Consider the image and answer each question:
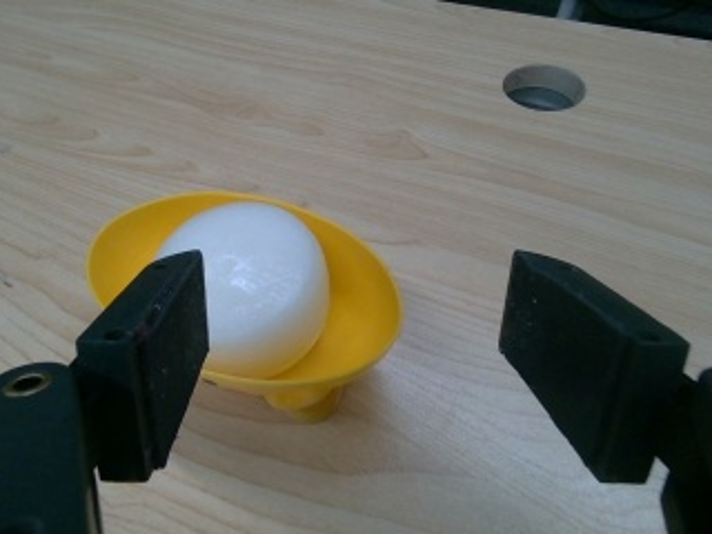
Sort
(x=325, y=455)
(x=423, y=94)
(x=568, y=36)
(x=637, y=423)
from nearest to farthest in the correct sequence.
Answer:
(x=637, y=423) < (x=325, y=455) < (x=423, y=94) < (x=568, y=36)

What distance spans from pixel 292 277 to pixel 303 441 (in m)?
0.074

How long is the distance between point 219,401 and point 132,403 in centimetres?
14.4

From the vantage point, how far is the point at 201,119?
320 mm

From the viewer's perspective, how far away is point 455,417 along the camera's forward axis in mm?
198

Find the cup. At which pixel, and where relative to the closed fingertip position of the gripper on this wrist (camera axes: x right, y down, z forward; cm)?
(368, 294), offset (0.5, 0.4, 6.9)

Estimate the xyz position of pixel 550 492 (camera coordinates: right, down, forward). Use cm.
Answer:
(7.0, 8.2, 18.1)

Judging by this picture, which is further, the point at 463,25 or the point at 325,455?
the point at 463,25

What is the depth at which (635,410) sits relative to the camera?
0.076 meters

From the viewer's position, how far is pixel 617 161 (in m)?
0.279

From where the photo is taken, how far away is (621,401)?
0.248ft

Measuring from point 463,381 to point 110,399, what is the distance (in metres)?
0.163

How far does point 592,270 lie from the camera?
9.35 inches

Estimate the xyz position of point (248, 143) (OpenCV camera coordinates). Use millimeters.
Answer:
(-69, -79, 303)

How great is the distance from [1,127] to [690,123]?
45.1 centimetres

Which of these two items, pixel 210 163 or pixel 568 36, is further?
pixel 568 36

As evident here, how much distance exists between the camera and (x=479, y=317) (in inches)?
8.84

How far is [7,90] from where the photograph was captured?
1.166ft
